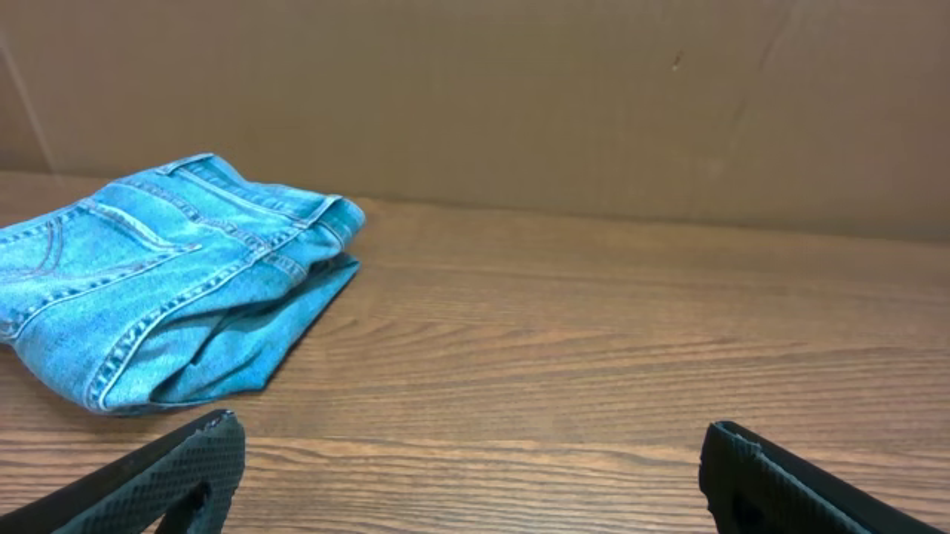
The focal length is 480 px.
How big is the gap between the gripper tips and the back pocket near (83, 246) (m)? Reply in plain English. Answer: Approximately 0.387 metres.
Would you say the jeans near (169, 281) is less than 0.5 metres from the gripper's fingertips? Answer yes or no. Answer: yes
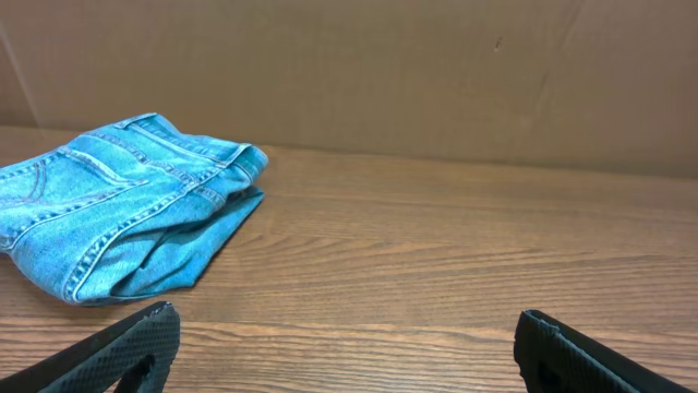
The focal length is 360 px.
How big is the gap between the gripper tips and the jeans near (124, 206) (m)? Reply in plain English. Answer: Approximately 0.292 metres.
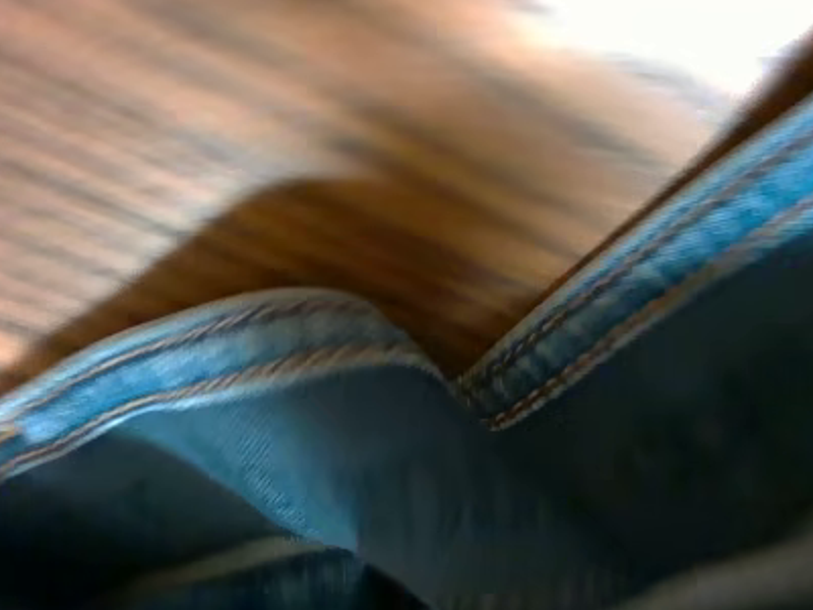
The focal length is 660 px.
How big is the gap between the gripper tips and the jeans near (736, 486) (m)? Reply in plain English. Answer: Approximately 0.045 metres.
